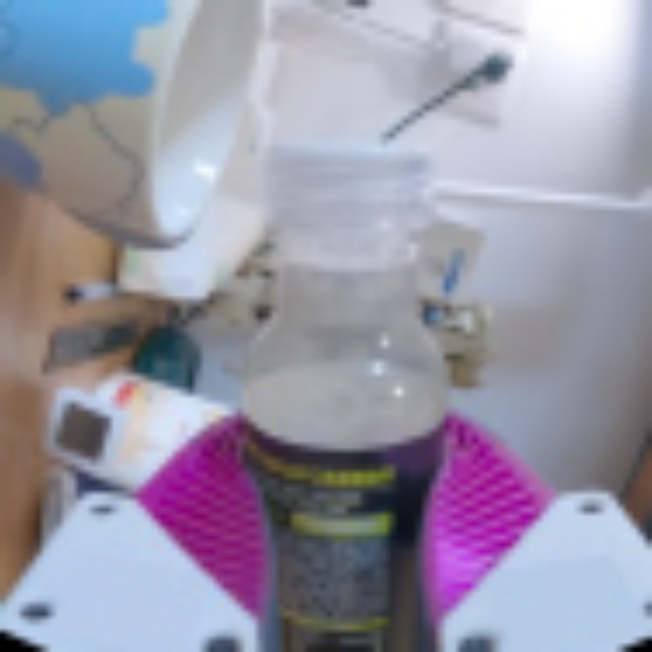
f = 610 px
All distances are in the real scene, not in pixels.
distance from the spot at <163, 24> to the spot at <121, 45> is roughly 0.010 metres
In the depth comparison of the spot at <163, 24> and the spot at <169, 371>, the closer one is the spot at <163, 24>.
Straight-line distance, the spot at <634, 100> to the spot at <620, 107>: 0.018 metres.
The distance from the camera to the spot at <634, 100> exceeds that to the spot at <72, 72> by 0.413 metres.
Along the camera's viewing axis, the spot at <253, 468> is 0.122 metres out.
